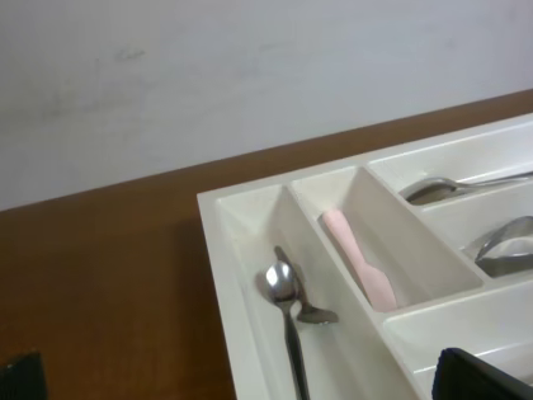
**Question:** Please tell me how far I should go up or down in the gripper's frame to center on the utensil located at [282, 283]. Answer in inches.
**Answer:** down by 4.8

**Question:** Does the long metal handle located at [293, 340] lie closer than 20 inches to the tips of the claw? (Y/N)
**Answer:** Y

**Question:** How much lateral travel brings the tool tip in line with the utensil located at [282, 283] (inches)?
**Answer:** right by 1.3

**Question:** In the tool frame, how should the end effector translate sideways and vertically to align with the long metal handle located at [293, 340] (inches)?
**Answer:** right by 1.6, down by 5.6

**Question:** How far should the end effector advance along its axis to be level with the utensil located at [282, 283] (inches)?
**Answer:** 8.6

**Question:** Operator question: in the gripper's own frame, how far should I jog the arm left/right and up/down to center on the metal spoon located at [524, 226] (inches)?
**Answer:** right by 9.7, down by 3.3

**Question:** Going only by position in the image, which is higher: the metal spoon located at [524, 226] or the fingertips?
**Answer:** the metal spoon located at [524, 226]

